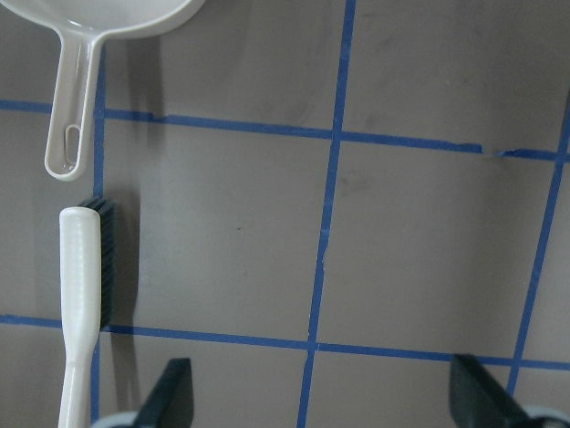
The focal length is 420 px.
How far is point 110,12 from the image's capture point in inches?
16.30

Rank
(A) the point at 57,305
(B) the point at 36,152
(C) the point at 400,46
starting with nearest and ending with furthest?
(C) the point at 400,46 → (B) the point at 36,152 → (A) the point at 57,305

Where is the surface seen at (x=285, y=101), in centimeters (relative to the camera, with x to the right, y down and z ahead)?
(0.1, -11.4, 42.8)

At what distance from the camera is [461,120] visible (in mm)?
428

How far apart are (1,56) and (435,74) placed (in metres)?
0.437

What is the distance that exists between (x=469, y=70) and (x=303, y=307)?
302 mm

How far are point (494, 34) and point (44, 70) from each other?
45.3cm

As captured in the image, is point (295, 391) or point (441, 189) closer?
point (441, 189)

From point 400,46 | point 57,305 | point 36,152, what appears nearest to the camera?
point 400,46

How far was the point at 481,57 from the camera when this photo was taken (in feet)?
1.366

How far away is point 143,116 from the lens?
43.3cm

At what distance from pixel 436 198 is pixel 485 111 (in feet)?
0.329

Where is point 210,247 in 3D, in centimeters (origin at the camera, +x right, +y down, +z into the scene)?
(-8.1, 3.7, 45.9)

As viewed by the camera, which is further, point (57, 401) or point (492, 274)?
point (57, 401)

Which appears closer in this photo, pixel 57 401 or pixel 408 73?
pixel 408 73

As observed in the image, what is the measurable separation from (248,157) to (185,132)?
69mm

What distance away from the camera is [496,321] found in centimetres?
47.1

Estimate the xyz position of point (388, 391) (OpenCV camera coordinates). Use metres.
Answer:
(0.120, 0.206, 0.490)

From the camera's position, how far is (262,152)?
0.438 meters

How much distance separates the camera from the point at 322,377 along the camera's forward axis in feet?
1.600

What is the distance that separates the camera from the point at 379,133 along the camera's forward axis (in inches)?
17.03

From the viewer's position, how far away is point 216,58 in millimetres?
421

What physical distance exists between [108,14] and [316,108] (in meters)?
0.224
